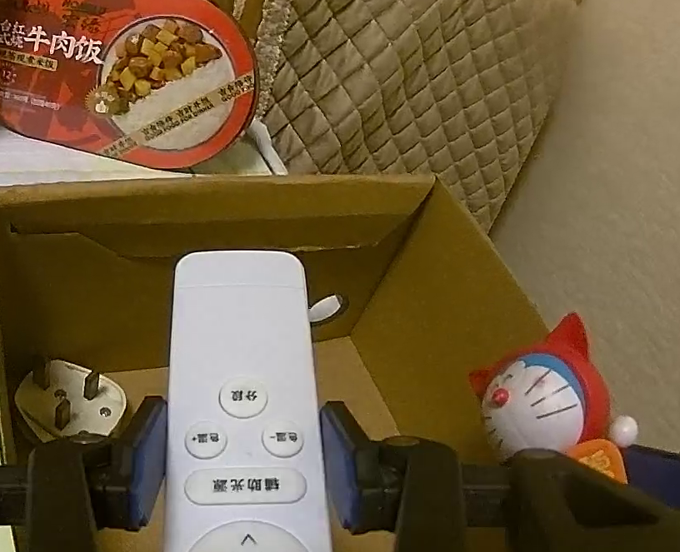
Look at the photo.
measured depth of the cardboard box located at (438, 284)	0.32 m.
the surface at (102, 106) depth (from camera)	0.41 m.
the surface at (207, 101) z-depth	0.42 m.
3D distance between the white remote located at (243, 400) and the white plug located at (68, 400)	0.16 m.
estimated depth of the surface at (429, 176)	0.31 m.
viewer distance to the white remote located at (243, 400)	0.15 m.
farther target (the white plug located at (68, 400), the surface at (165, 69))	The surface at (165, 69).
